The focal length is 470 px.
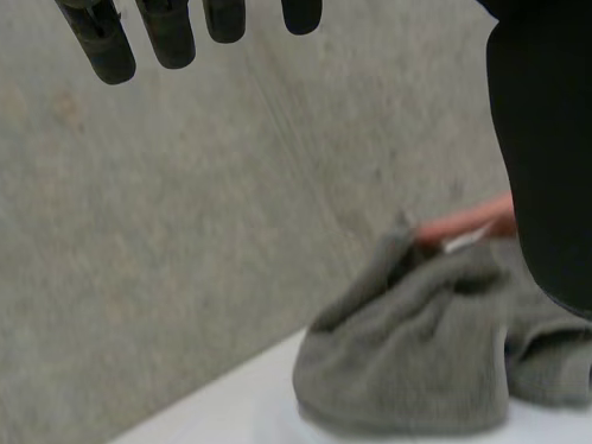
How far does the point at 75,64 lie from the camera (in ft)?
1.95

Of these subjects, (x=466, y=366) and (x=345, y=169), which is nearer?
(x=466, y=366)

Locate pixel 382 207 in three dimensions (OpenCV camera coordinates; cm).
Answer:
(13.3, -2.3, 70.6)

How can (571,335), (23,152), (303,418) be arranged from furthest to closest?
(23,152) > (303,418) > (571,335)

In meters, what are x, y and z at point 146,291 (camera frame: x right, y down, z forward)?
(-0.197, 0.091, 0.627)

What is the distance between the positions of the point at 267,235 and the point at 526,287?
37.2 cm

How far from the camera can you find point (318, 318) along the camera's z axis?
498mm

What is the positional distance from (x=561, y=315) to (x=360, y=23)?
53.4 cm

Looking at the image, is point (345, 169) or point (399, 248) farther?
point (345, 169)

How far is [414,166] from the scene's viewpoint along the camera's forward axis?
71.7 centimetres

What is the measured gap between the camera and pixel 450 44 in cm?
72.5

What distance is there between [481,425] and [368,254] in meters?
0.41

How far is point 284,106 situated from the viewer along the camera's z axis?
2.176 feet

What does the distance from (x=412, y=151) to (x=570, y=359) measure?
467mm

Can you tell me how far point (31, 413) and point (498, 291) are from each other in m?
0.57

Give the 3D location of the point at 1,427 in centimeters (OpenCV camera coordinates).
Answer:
(-36.1, 25.3, 59.2)

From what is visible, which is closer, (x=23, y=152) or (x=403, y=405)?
(x=403, y=405)

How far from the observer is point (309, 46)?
0.67m

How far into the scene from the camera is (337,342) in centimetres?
43.3

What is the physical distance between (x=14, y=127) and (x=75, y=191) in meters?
0.10

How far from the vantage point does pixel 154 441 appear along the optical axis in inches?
22.28

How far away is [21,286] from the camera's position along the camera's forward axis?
59.2 cm

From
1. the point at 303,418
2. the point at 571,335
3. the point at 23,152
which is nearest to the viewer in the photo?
the point at 571,335
